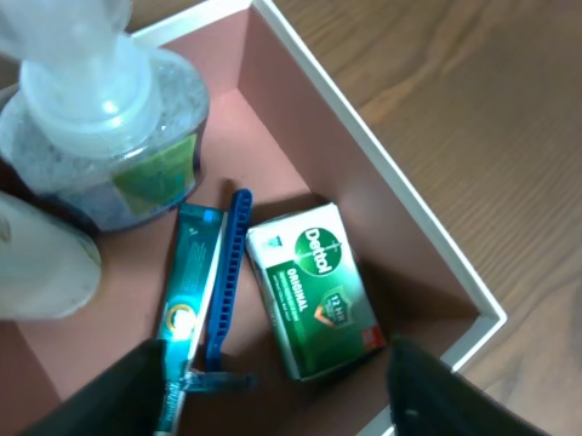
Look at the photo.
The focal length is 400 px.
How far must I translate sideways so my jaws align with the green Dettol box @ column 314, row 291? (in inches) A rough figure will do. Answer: 1 inch to the right
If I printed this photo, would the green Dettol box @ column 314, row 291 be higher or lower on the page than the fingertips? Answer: Higher
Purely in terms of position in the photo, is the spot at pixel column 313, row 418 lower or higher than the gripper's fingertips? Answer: Lower
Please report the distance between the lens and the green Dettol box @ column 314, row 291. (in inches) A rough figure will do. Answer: ~9 inches
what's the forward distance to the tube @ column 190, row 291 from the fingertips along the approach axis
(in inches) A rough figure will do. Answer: ~4 inches
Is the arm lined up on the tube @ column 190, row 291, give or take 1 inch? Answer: No
